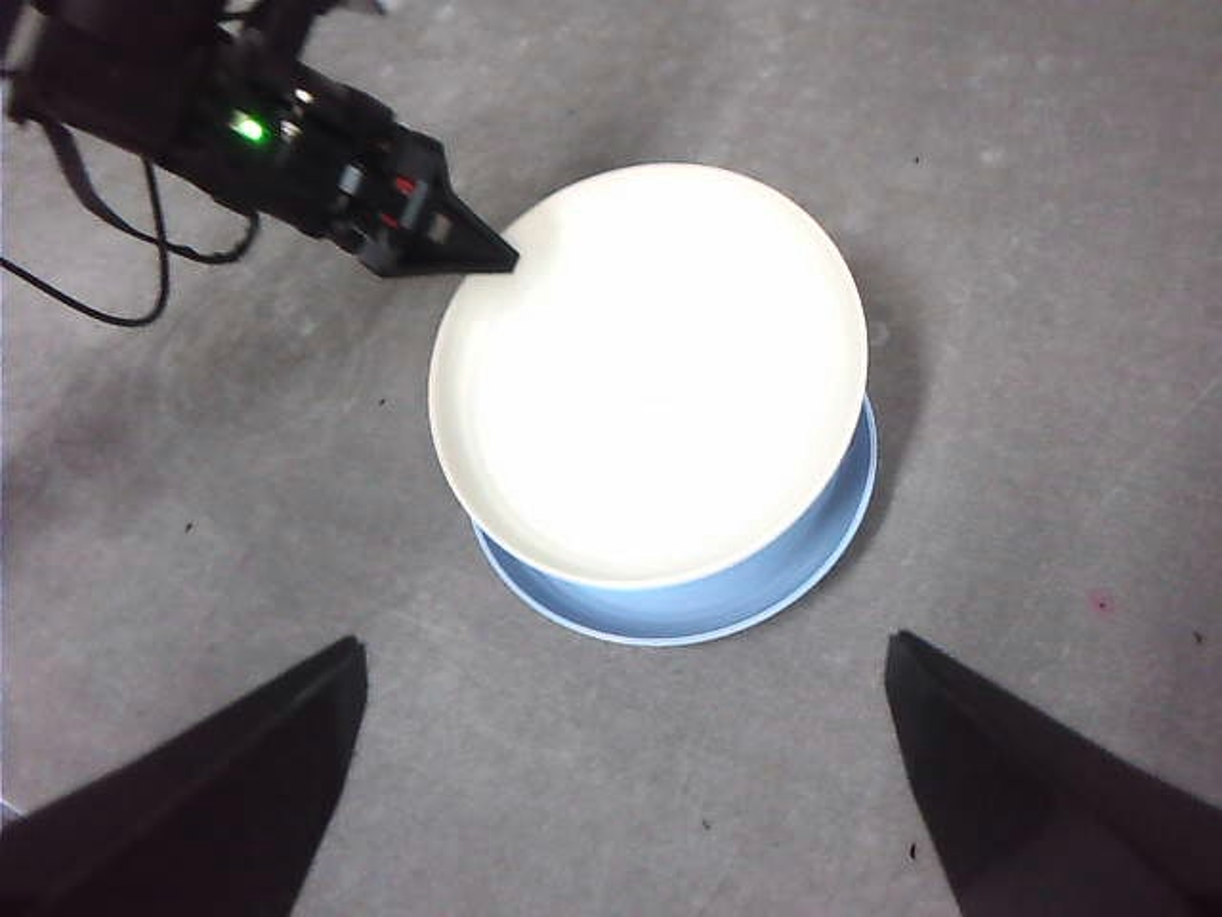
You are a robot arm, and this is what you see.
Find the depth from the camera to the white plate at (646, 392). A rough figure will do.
16 inches.
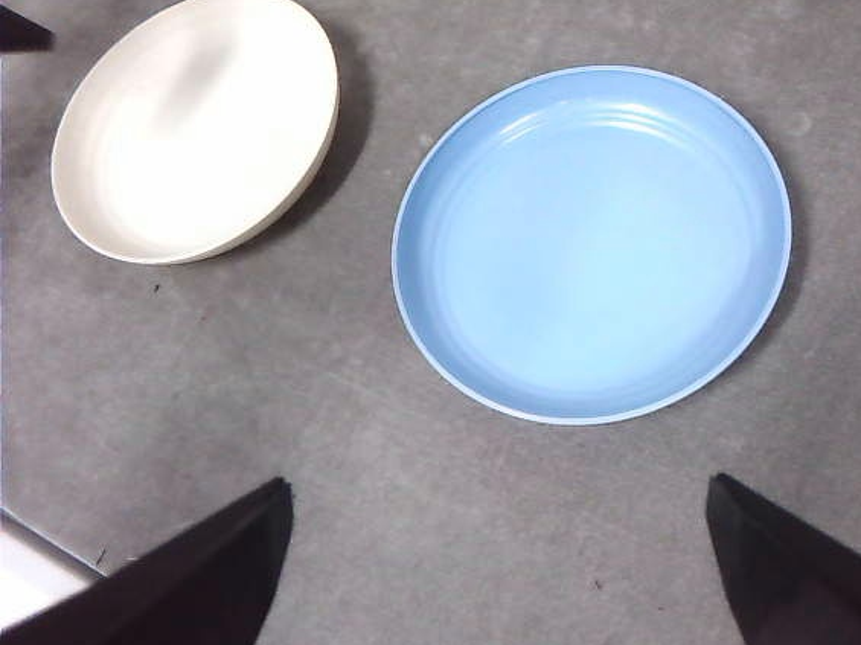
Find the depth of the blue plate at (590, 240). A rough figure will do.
15 inches.
